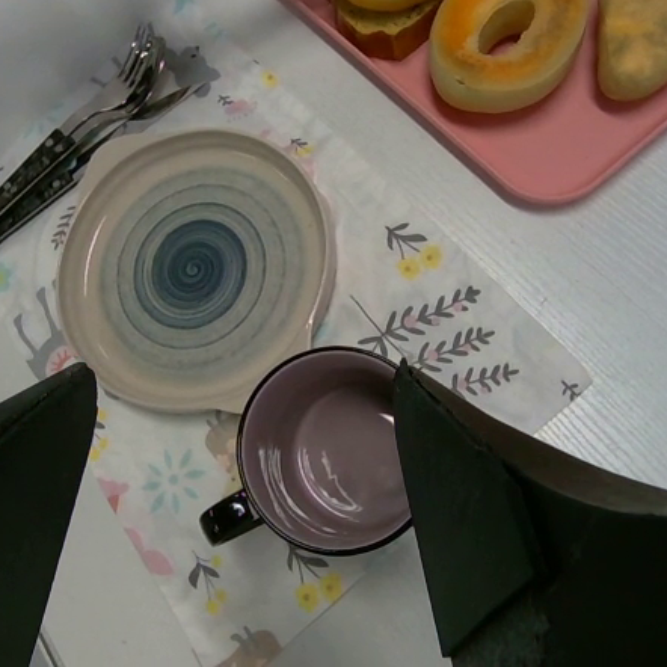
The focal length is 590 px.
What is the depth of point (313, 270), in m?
0.36
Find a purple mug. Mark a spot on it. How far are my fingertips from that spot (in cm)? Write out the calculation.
Where the fingertips would meet: at (243, 379), depth: about 14.9 cm
Purple mug: at (322, 448), depth: about 32.3 cm
Ahead = object depth - fingertip depth = 32.3 - 14.9 = 17.4 cm
Right of the fingertips: about 3.5 cm
Down from the fingertips: about 5.7 cm
Straight-line distance = sqrt(ahead^2 + right^2 + down^2) = sqrt(17.4^2 + 3.5^2 + 5.7^2) = 18.6 cm
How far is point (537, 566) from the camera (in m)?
0.07
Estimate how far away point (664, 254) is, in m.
0.31
